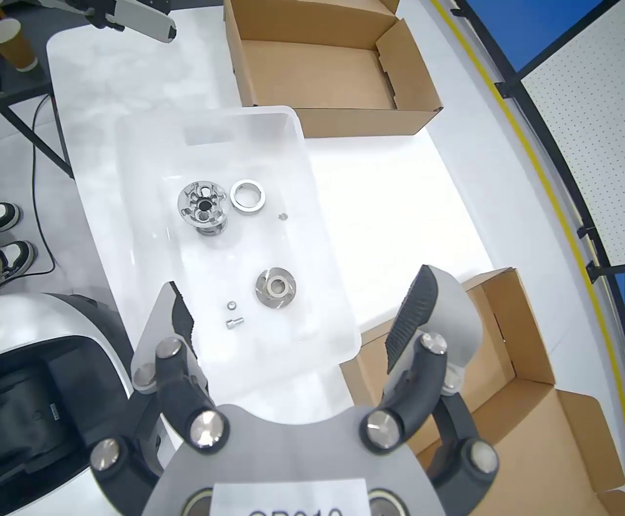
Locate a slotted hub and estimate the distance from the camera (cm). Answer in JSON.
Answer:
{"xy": [202, 208], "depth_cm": 27.7}

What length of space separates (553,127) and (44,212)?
7.912 feet

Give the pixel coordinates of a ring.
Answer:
(247, 196)

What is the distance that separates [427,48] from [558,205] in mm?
1259

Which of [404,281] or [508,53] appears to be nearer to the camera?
[404,281]

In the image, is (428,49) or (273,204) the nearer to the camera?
(273,204)

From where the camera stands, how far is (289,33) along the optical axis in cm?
41.9

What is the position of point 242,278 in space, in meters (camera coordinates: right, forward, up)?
(-0.079, 0.314, -0.034)

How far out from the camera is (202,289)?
30.0 cm

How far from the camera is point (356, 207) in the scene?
382mm

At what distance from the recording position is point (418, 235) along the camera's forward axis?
0.400 meters

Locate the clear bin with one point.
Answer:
(296, 129)

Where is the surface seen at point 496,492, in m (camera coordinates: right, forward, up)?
(0.253, 0.272, -0.309)

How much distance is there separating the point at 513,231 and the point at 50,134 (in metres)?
2.174

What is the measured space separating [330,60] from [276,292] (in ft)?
1.441

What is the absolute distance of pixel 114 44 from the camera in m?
0.333

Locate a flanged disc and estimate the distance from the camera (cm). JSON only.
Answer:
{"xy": [277, 289], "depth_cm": 32.1}

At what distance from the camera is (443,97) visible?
131.2cm

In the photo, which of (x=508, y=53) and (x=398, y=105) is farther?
(x=508, y=53)

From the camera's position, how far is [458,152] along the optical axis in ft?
4.089

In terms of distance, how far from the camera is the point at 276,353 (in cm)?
30.5
